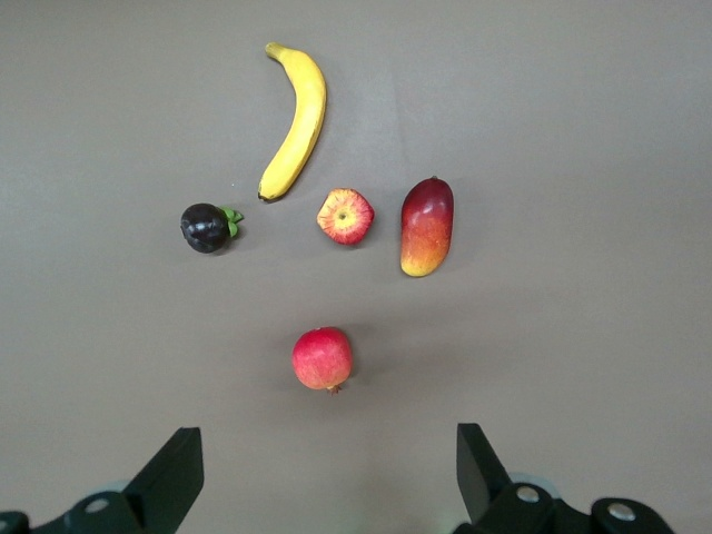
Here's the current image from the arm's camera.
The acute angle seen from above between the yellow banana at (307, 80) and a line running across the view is 86°.
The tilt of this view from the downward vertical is 9°.
